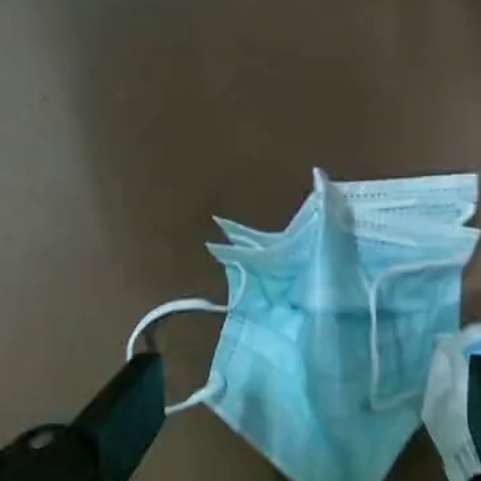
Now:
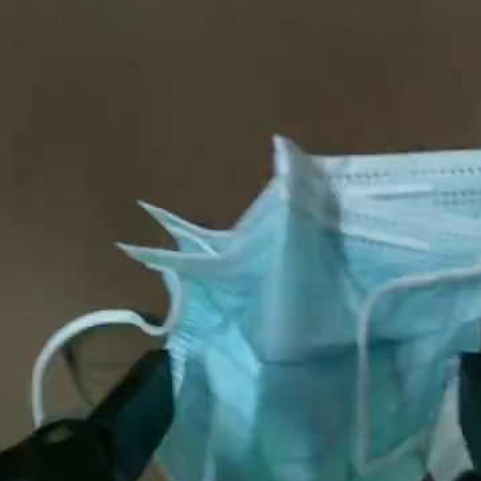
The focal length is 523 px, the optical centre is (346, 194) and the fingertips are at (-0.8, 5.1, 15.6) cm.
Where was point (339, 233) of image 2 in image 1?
[353, 235]
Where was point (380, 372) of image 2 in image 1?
[384, 338]
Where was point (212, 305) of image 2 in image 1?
[263, 290]
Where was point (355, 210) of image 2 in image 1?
[364, 219]
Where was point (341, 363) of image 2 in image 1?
[356, 330]
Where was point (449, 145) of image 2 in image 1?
[428, 172]
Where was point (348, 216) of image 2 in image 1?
[359, 224]
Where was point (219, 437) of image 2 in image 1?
[269, 387]
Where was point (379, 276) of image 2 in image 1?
[382, 266]
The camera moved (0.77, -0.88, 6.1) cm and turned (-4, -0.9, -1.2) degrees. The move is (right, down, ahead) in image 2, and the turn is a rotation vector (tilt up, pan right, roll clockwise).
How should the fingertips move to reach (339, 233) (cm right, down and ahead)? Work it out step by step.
Match in image 1: (353, 235)
Lens distortion: small
Corrected for the turn = (353, 235) rotated by (4, 0.9, 1.2) degrees = (361, 199)
Shift in y = 199 - 233 = -34 px
Pixels from centre = 199 - 194 = 5 px
Depth = (focal length · move down - pixels from centre · move ahead) / shift = (523 · (-0.88) - 5 · 6.1) / (-34) = (-460.24 - 30.5) / (-34) = -490.74 / (-34) = 14.4 cm
Right of the camera = (x - centre x) · depth / focal length = (339 - 346) · 14.4 / 523 = -0.2 cm
Down from the camera = (y - centre y) · depth / focal length = (233 - 194) · 14.4 / 523 = 1.1 cm
From the fingertips = (right, down, depth) - fingertips = (-0.2, 1.1, 14.4) - (-0.8, 5.1, 15.6) = (0.6, -4.0, -1.2) cm
Between the fingers? no
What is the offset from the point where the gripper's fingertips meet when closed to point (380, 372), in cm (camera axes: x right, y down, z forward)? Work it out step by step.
Match in image 1: (384, 338)
Lens distortion: small
Corrected for the turn = (384, 338) rotated by (4, 0.9, 1.2) degrees = (389, 300)
Shift in y = 300 - 372 = -72 px
Pixels from centre = 300 - 194 = 106 px
Depth = (focal length · move down - pixels from centre · move ahead) / shift = (523 · (-0.88) - 106 · 6.1) / (-72) = (-460.24 - 646.6) / (-72) = -1106.84 / (-72) = 15.4 cm
Right of the camera = (x - centre x) · depth / focal length = (380 - 346) · 15.4 / 523 = 1.0 cm
Down from the camera = (y - centre y) · depth / focal length = (372 - 194) · 15.4 / 523 = 5.2 cm
From the fingertips = (right, down, depth) - fingertips = (1.0, 5.2, 15.4) - (-0.8, 5.1, 15.6) = (1.8, 0.1, -0.2) cm
Between the fingers? yes
